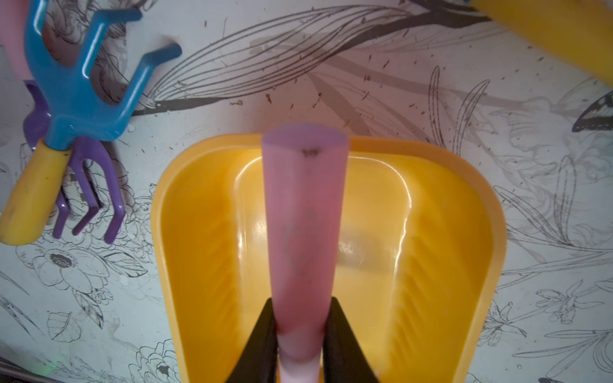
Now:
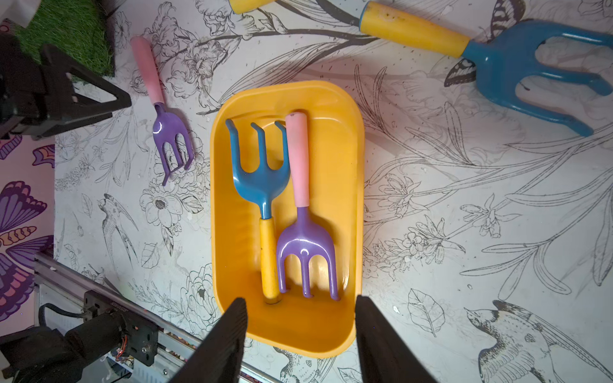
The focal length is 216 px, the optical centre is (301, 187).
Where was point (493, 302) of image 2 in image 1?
[539, 379]
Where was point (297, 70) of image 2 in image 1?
[318, 56]
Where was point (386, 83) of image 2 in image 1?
[481, 111]
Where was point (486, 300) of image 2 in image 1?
[532, 377]
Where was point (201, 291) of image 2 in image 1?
[163, 368]
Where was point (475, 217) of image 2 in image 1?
[550, 303]
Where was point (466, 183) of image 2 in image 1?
[554, 266]
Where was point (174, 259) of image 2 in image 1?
[108, 333]
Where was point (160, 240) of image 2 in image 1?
[76, 309]
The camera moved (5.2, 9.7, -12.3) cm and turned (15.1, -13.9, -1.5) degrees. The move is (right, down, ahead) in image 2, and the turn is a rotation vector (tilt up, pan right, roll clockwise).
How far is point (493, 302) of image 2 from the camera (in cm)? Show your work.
Match in image 1: (539, 379)
Lens distortion: small, but non-square pixels can throw off triangulation
Estimated depth ≈ 21.0 cm
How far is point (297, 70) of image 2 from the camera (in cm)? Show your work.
Match in image 1: (318, 56)
Lens distortion: small, but non-square pixels can throw off triangulation
Estimated depth ≈ 26.7 cm
